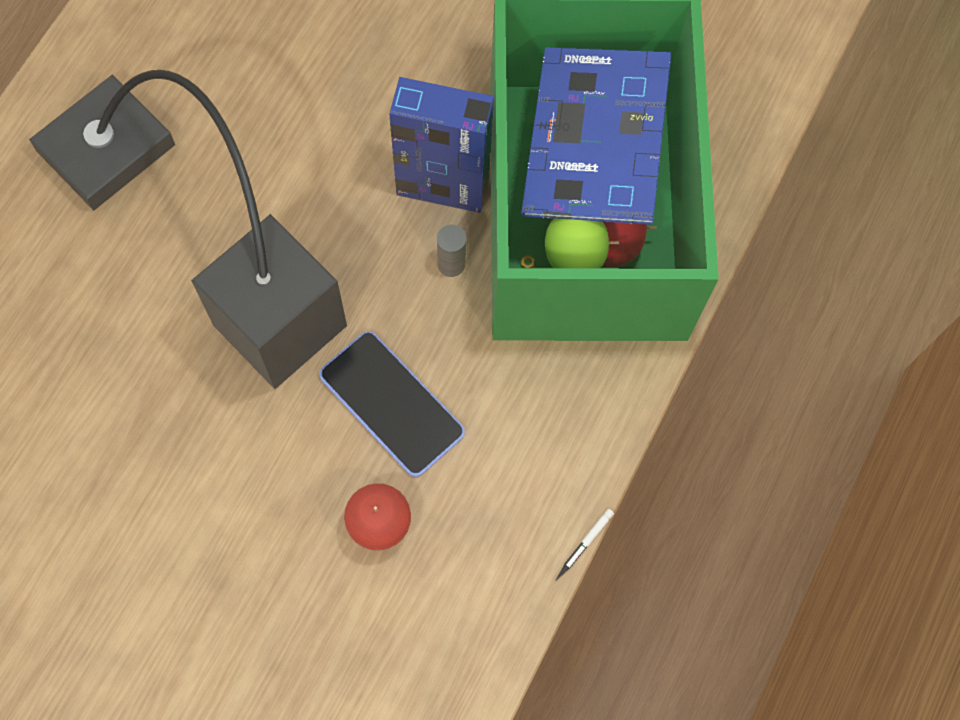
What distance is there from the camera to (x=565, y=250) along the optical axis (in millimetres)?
1298

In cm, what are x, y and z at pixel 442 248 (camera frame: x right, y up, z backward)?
(-3.7, 11.0, -135.2)

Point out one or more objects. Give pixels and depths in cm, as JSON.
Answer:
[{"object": "book", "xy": [597, 135], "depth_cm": 131.8}, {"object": "pen", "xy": [586, 542], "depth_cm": 132.2}]

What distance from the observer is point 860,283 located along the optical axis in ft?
7.984

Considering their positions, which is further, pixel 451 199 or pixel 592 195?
pixel 451 199

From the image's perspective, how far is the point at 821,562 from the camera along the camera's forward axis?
2257 millimetres

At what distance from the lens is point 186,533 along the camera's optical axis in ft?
4.347

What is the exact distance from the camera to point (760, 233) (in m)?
2.460

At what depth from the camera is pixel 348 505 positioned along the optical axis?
4.239 feet

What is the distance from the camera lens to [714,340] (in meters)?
2.394

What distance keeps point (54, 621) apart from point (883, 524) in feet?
3.779

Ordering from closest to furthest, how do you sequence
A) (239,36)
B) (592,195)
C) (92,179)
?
1. (592,195)
2. (92,179)
3. (239,36)

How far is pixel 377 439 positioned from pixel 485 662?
0.789 feet

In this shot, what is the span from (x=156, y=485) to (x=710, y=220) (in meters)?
0.591

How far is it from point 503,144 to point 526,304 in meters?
0.151

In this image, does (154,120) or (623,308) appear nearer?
(623,308)

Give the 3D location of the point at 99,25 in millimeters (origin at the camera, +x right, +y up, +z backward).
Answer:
(-417, 367, -1500)

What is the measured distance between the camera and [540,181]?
1311 mm
